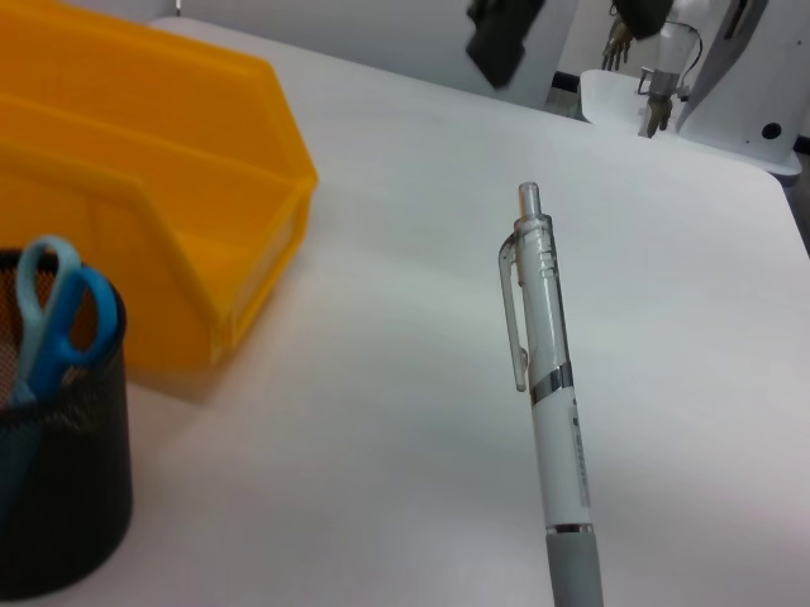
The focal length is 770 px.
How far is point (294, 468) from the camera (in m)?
0.363
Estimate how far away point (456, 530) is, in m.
0.352
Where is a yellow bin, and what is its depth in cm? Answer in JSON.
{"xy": [153, 148], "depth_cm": 44.8}
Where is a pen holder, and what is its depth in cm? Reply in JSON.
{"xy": [66, 477], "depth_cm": 27.1}
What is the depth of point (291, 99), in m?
0.659
